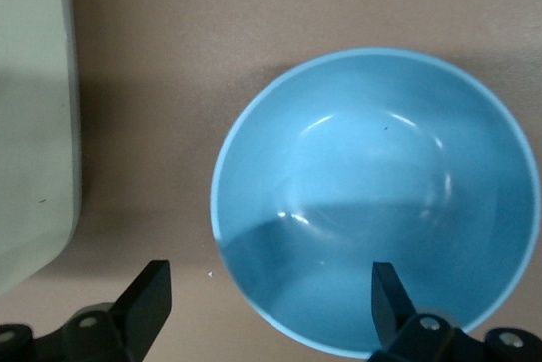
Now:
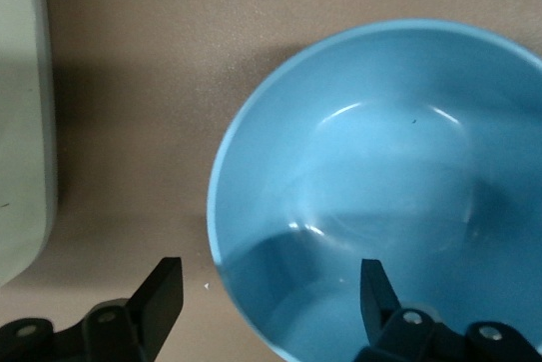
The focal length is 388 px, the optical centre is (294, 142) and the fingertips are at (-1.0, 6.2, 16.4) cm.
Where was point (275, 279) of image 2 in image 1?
[267, 260]
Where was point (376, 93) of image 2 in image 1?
[353, 105]
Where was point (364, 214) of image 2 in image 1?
[344, 208]
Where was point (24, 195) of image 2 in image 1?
[56, 192]
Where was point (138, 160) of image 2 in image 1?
[151, 163]
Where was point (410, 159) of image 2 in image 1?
[383, 160]
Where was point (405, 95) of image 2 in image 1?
[378, 106]
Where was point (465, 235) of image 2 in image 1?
[428, 224]
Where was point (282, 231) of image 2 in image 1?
[275, 223]
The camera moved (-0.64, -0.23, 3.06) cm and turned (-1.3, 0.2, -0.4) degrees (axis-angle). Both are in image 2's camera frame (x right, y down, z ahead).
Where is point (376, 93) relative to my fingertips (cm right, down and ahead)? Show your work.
In image 1: (353, 105)
Lens distortion: small
Corrected for the turn = (353, 105) rotated by (1.3, -0.2, 0.4) degrees = (352, 97)
Shift in x = 352 - 376 = -24 px
Pixels from centre = 352 - 294 = 58 px
Depth = (focal length × move right - pixels from centre × move ahead) / shift = (388 × (-0.64) - 58 × 3.06) / (-24) = (-248.32 - 177.48) / (-24) = -425.8 / (-24) = 17.7 cm
Right of the camera = (x - centre x) × depth / focal length = (376 - 294) × 17.7 / 388 = 3.7 cm
Down from the camera = (y - centre y) × depth / focal length = (93 - 142) × 17.7 / 388 = -2.2 cm
From the fingertips = (right, down, depth) - fingertips = (3.7, -2.2, 17.7) - (-1.0, 6.2, 16.4) = (4.7, -8.4, 1.3) cm
Between the fingers? no
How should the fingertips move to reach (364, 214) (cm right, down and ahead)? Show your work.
In image 1: (344, 208)
Lens distortion: small
Corrected for the turn = (344, 208) rotated by (1.3, -0.2, 0.4) degrees = (342, 199)
Shift in x = 342 - 364 = -22 px
Pixels from centre = 342 - 294 = 48 px
Depth = (focal length × move right - pixels from centre × move ahead) / shift = (388 × (-0.64) - 48 × 3.06) / (-22) = (-248.32 - 146.88) / (-22) = -395.2 / (-22) = 18.0 cm
Right of the camera = (x - centre x) × depth / focal length = (364 - 294) × 18.0 / 388 = 3.2 cm
Down from the camera = (y - centre y) × depth / focal length = (214 - 142) × 18.0 / 388 = 3.3 cm
From the fingertips = (right, down, depth) - fingertips = (3.2, 3.3, 18.0) - (-1.0, 6.2, 16.4) = (4.2, -2.9, 1.6) cm
Between the fingers? no
